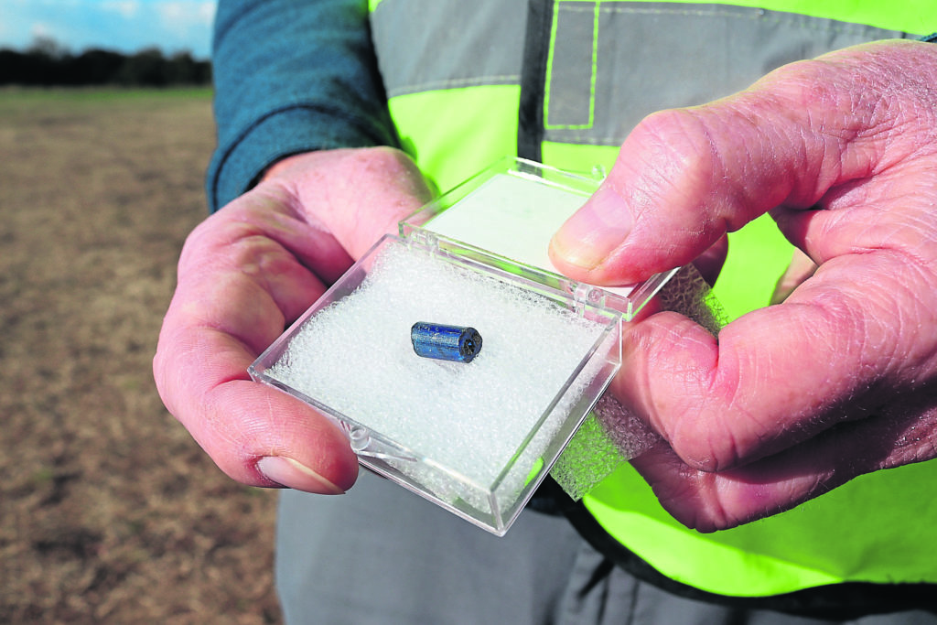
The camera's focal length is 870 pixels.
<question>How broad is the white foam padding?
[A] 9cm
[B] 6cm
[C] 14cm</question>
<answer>B</answer>
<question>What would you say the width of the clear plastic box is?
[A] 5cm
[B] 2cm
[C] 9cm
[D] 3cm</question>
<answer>A</answer>
